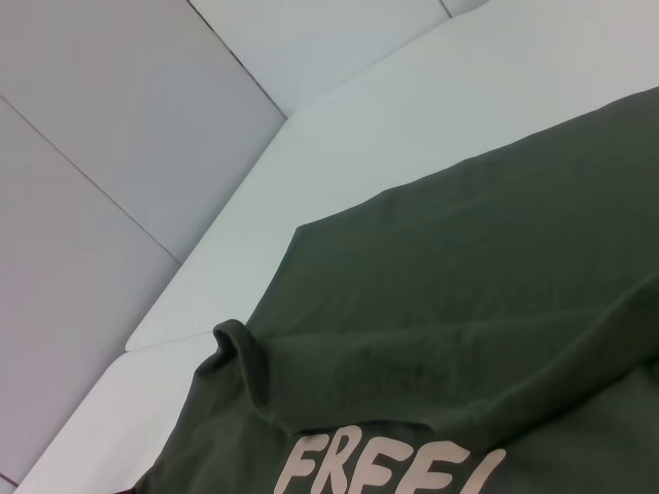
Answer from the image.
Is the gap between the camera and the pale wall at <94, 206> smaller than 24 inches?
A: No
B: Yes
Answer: A
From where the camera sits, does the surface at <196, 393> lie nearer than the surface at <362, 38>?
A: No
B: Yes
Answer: B
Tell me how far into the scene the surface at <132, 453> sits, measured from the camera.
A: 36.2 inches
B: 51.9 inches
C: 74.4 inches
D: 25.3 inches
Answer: D
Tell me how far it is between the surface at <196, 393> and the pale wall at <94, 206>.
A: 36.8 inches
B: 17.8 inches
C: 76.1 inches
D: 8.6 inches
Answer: B
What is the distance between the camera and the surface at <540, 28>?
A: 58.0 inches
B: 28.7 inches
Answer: B
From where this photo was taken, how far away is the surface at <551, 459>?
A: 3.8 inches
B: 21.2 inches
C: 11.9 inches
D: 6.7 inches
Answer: C
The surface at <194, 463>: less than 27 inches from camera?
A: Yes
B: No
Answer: A
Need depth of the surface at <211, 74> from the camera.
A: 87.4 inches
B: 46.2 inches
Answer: B
